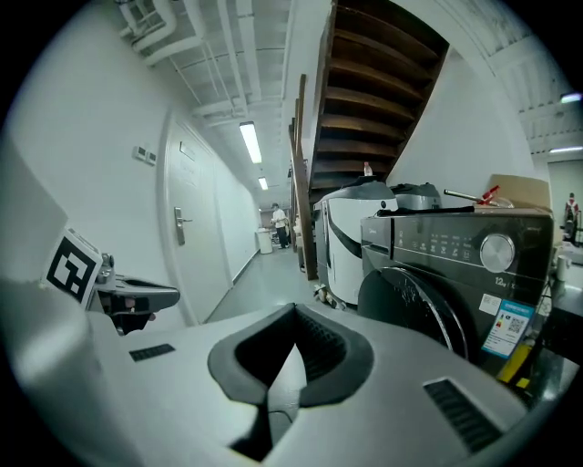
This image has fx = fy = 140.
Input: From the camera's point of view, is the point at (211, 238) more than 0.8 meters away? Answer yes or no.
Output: Yes
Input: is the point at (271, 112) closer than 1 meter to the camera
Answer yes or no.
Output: No
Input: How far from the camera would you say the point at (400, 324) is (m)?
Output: 0.291 meters
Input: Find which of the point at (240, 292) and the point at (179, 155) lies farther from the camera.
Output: The point at (240, 292)
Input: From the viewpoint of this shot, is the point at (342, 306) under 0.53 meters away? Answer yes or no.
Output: No
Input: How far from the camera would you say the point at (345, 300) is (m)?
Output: 0.942 meters
